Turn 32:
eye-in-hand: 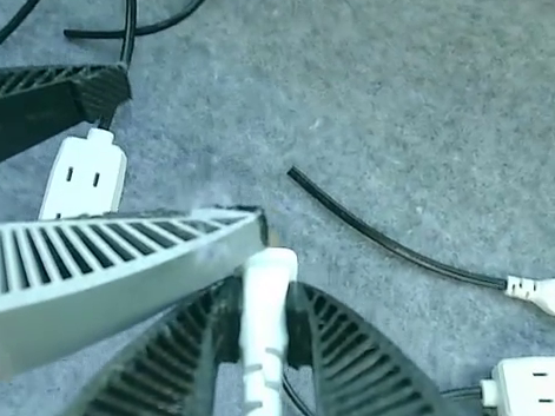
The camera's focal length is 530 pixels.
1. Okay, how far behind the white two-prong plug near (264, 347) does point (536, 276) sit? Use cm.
15.6cm
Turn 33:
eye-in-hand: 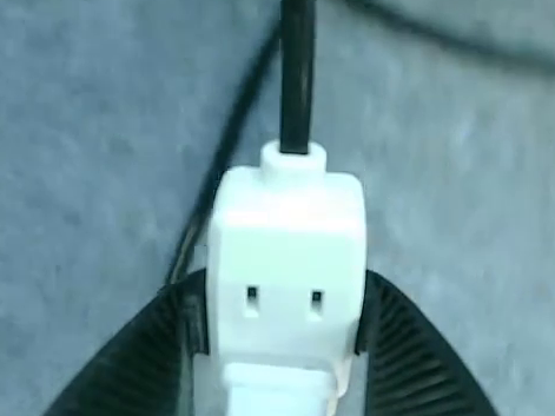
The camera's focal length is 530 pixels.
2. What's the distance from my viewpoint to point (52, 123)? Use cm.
15.4cm
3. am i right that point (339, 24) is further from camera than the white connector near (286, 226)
yes
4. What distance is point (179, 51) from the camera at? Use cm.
14.6cm
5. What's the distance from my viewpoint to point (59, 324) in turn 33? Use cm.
17.0cm
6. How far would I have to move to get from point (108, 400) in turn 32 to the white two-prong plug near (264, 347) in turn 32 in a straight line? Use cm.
3.8cm
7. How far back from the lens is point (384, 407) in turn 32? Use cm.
8.5cm
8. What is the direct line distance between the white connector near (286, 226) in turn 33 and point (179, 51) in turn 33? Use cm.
6.8cm
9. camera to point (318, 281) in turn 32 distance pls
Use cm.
26.3cm
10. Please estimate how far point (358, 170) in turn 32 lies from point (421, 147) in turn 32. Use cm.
3.8cm
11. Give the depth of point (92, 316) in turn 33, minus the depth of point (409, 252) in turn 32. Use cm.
-9.7cm
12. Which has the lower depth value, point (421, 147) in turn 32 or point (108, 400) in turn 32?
point (108, 400) in turn 32
